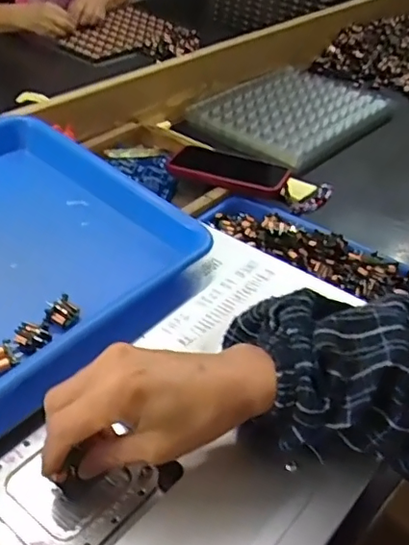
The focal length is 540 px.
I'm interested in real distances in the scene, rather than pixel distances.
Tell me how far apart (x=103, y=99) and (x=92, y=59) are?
1.547 ft

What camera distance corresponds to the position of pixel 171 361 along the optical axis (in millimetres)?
269

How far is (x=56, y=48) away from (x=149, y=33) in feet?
0.756

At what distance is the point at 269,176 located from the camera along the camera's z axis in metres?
0.823

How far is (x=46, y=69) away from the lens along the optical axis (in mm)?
1324

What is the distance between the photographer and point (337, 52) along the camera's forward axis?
129.3cm

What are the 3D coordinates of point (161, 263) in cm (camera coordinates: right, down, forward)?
(-3.8, -0.7, 46.3)

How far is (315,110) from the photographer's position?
1043mm

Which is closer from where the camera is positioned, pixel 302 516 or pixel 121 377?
pixel 121 377

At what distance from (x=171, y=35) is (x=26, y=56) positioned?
0.351m

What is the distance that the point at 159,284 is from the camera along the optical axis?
0.407m

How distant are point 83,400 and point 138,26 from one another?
4.355ft

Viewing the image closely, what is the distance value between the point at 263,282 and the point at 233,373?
0.179m

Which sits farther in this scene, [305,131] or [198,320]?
[305,131]

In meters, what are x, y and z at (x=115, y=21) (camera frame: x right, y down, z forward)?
(-0.226, -0.620, 1.400)

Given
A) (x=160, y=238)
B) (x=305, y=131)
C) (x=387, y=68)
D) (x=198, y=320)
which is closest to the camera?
(x=198, y=320)

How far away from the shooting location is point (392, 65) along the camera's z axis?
1.254 m

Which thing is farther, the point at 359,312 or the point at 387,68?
the point at 387,68

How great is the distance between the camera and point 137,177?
0.814m

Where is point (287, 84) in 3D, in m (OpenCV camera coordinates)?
(0.160, -0.369, 1.132)

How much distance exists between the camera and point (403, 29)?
1328 millimetres

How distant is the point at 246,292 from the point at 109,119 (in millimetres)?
565

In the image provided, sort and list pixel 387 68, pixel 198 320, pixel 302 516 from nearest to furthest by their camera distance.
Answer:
1. pixel 302 516
2. pixel 198 320
3. pixel 387 68
